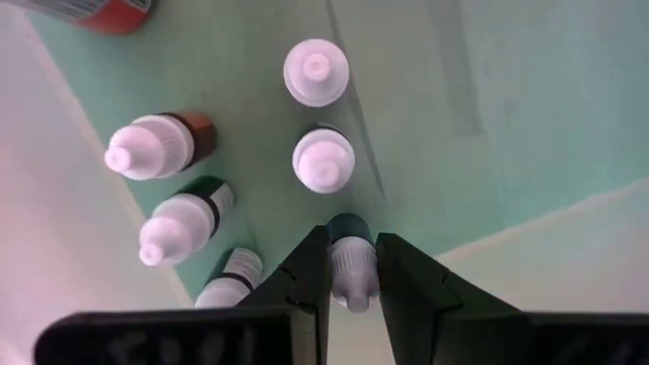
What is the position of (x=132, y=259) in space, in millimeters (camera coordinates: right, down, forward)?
(-80, 30, 133)

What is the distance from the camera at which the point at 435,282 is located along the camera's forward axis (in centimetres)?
6.9

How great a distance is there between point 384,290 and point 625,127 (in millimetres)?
122

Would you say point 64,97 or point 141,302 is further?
point 141,302

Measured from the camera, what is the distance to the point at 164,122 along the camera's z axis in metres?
0.088

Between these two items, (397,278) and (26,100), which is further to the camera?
(26,100)

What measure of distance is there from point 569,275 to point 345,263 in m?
0.117

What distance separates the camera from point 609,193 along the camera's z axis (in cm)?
13.6

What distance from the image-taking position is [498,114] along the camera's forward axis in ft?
0.413

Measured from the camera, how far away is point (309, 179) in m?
0.084

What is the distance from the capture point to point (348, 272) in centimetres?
9.2

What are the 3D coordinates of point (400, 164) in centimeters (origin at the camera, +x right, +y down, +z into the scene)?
(2.8, -0.8, 12.9)

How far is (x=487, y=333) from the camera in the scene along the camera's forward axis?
0.146ft

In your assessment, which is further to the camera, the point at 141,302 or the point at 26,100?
the point at 141,302

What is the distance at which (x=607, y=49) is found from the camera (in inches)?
4.79

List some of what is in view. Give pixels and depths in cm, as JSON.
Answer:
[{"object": "small white-capped food coloring bottle", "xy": [352, 266], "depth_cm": 9.3}]

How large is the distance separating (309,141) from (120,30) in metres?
0.076

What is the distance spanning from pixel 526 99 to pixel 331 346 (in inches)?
5.20
